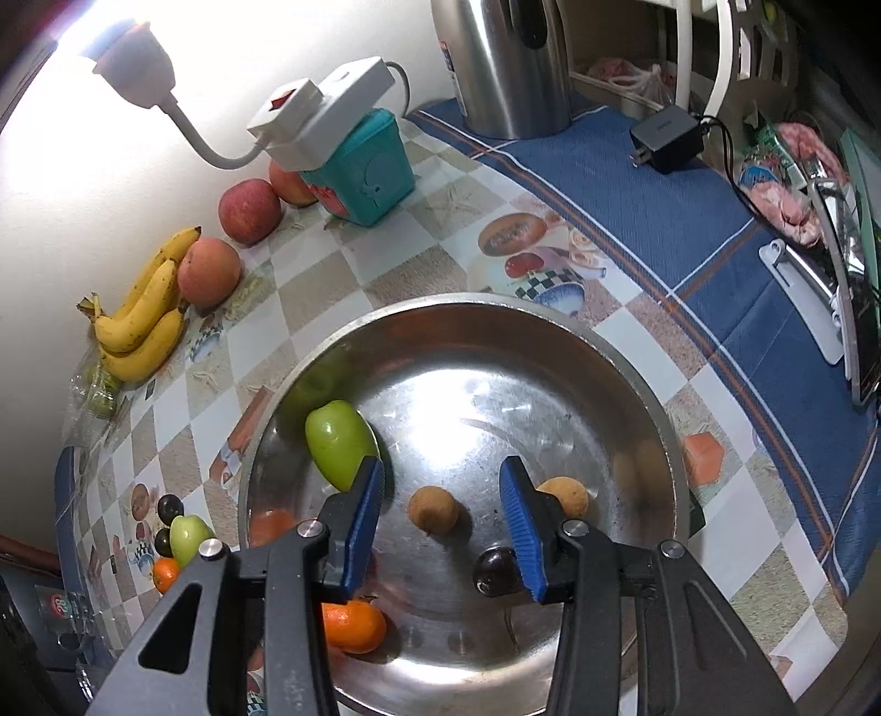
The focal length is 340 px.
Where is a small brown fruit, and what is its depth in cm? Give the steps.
Location: (433, 510)
Endpoints: (410, 496), (456, 524)
Span in pixels = sqrt((456 - 410)^2 + (524 - 496)^2) = 54 px
Real span: about 2.5 cm
Depth = focal length * real span / span in pixels = 340 * 2.5 / 54 = 15.7 cm
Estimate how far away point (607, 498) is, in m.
0.146
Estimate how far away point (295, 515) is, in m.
0.181
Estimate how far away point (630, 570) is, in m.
0.060
